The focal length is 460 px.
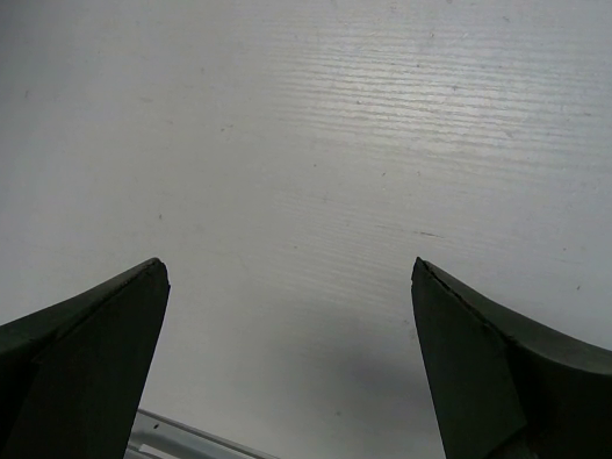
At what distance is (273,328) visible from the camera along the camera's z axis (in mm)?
282

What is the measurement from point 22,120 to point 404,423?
1.103ft

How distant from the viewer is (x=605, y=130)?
224mm

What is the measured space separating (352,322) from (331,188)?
0.079 m

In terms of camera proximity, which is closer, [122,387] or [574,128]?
[122,387]

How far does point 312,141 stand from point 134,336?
175 mm

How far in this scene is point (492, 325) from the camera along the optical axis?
0.299 feet

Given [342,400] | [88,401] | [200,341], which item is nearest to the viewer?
[88,401]

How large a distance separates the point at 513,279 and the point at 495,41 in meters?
0.127

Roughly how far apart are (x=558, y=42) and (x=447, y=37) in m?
0.055

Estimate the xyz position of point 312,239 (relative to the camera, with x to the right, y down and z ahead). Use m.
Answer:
(0.004, 0.006, 0.272)

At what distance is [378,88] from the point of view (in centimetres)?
25.6

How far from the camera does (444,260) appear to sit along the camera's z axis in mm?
250

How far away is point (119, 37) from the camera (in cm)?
30.5

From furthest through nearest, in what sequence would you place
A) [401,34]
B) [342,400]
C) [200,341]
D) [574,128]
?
[200,341]
[342,400]
[401,34]
[574,128]

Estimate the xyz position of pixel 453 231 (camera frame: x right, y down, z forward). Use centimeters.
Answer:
(8.1, 0.1, 24.8)

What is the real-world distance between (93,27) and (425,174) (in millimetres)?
247

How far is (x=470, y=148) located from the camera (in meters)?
0.243

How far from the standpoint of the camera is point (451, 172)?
247 millimetres

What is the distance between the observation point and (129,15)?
0.302m

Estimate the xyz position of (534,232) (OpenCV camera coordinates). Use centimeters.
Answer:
(12.0, 0.2, 23.6)

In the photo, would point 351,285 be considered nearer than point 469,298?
No

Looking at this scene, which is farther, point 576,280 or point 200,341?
point 200,341
